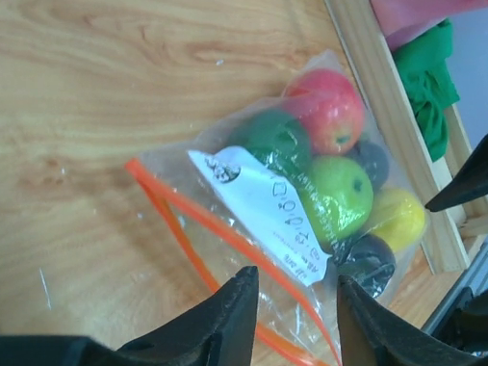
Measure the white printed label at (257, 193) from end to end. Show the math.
Actual span ≈ 12.1 cm
Edges: (221, 151), (325, 272)
Span in pixels = √((325 − 221)² + (272 − 151)²) = 160 px
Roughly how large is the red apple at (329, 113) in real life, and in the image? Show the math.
Actual span ≈ 7.8 cm
Edges: (303, 75), (352, 146)
Span in pixels = √((352 − 303)² + (146 − 75)²) = 86 px
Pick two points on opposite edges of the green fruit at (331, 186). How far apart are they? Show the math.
Actual span ≈ 7.0 cm
Edges: (317, 157), (354, 231)
Span in pixels = √((354 − 317)² + (231 − 157)²) = 83 px
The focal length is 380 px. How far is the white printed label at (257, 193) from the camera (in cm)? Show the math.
Depth = focal length × actual span ÷ span in pixels = 380 × 12.1 ÷ 160 = 28.7 cm
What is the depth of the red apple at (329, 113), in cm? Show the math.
Depth = focal length × actual span ÷ span in pixels = 380 × 7.8 ÷ 86 = 34.5 cm
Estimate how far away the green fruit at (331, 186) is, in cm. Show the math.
Depth = focal length × actual span ÷ span in pixels = 380 × 7.0 ÷ 83 = 32.0 cm
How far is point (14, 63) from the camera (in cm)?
21.5
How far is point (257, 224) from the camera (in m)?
0.263
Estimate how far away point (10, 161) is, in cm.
20.2
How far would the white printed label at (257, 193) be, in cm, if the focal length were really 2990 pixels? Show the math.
Depth = focal length × actual span ÷ span in pixels = 2990 × 12.1 ÷ 160 = 226.1 cm
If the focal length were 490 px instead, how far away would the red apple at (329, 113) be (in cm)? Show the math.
Depth = focal length × actual span ÷ span in pixels = 490 × 7.8 ÷ 86 = 44.4 cm
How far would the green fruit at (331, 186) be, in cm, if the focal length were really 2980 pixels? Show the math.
Depth = focal length × actual span ÷ span in pixels = 2980 × 7.0 ÷ 83 = 251.3 cm
